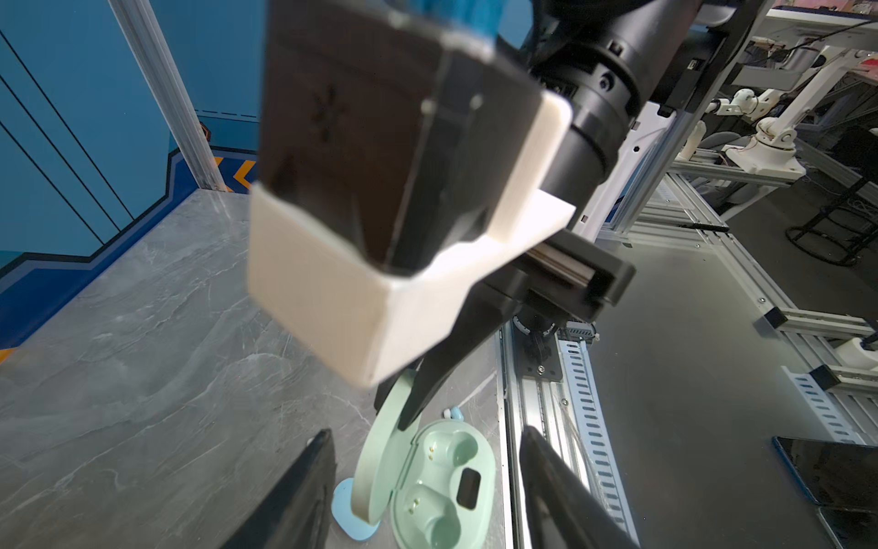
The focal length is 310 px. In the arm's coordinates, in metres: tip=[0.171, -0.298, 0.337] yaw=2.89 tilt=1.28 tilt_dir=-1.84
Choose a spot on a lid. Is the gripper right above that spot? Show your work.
Lid: pixel (382, 456)
Spot straight below the gripper: (422, 493)
Offset right in the picture ≈ -0.017 m
Offset up in the picture ≈ 0.005 m
Picture right, in the arm's axes = (cos(yaw), sin(yaw)) = (cos(2.89), sin(2.89)) = (-0.969, 0.249)
Picture up, in the arm's axes = (-sin(yaw), cos(yaw)) = (-0.249, -0.969)
Move = offset right × picture right + offset up × picture up = -0.017 × (-0.969, 0.249) + 0.005 × (-0.249, -0.969) = (0.015, -0.009) m
New position = tip + move = (0.171, -0.298) + (0.015, -0.009) = (0.186, -0.307) m
Length of the move = √(0.015² + (-0.009)²) = 0.017 m
Lined up (within 0.02 m)? 0.017 < 0.02, so yes
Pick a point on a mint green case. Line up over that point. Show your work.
Mint green case: pixel (413, 464)
Spot straight below the gripper: (422, 493)
Offset right in the picture ≈ -0.005 m
Offset up in the picture ≈ 0.010 m
Picture right, in the arm's axes = (cos(yaw), sin(yaw)) = (cos(2.89), sin(2.89)) = (-0.969, 0.249)
Picture up, in the arm's axes = (-sin(yaw), cos(yaw)) = (-0.249, -0.969)
Move = offset right × picture right + offset up × picture up = -0.005 × (-0.969, 0.249) + 0.010 × (-0.249, -0.969) = (0.002, -0.011) m
New position = tip + move = (0.171, -0.298) + (0.002, -0.011) = (0.173, -0.309) m
Length of the move = √(0.002² + (-0.011)²) = 0.011 m
Lined up to begin with (within 0.02 m)? 0.011 < 0.02, so yes
